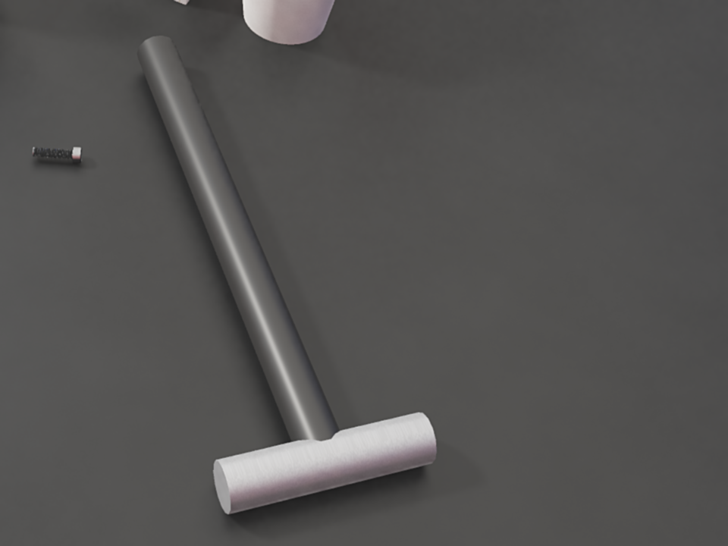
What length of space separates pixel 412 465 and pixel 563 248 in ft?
0.649

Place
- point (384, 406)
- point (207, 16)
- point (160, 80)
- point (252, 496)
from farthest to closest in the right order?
point (207, 16)
point (160, 80)
point (384, 406)
point (252, 496)

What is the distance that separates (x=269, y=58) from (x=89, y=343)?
258 millimetres

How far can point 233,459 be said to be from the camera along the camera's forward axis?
2.253 ft

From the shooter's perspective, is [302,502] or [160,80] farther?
[160,80]

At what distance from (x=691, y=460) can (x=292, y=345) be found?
226 millimetres

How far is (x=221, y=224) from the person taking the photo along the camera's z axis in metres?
0.785

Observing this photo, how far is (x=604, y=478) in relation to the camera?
2.445 ft

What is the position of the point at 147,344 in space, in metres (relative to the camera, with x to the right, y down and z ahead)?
(-0.116, 0.038, 0.753)

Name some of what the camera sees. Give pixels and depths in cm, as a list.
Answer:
- hammer [270,329]: 74.1 cm

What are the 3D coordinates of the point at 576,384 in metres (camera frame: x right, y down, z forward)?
(0.118, 0.062, 0.783)

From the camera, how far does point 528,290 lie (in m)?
0.822

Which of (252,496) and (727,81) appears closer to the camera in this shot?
(252,496)

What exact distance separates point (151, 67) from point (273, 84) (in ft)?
0.269

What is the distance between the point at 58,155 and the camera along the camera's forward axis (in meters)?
0.822

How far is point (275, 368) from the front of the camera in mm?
730

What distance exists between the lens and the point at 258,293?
75.5 cm

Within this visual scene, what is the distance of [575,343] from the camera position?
2.630 ft
